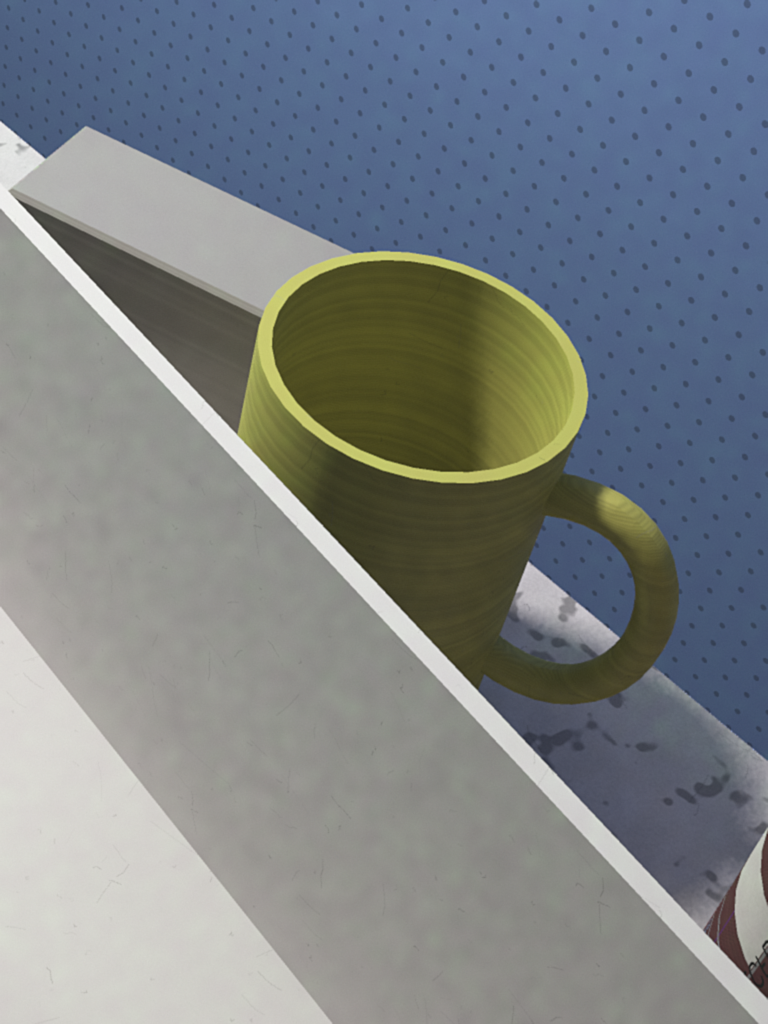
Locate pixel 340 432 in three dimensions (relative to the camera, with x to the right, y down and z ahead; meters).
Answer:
(-0.011, -0.020, 0.455)

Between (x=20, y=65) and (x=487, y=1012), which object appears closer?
(x=487, y=1012)

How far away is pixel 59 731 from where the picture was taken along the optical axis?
429 millimetres

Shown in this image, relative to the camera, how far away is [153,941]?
397mm

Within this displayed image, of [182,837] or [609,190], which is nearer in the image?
[182,837]

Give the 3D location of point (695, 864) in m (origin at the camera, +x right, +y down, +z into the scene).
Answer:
(0.076, 0.086, 0.444)

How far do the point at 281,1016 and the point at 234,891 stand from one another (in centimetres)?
3.0

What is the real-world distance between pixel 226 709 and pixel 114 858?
0.186ft

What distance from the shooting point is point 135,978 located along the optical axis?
0.390 meters

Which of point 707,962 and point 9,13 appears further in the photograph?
point 9,13

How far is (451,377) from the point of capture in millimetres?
439

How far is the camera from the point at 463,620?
409mm

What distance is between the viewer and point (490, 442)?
44.2cm

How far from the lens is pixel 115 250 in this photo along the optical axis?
1.535 feet

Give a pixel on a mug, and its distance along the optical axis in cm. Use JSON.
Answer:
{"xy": [446, 407], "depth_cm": 44.6}

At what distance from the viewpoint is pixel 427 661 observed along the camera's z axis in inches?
12.33

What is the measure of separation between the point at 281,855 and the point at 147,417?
9.7cm

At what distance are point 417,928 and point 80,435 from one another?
12.4 cm
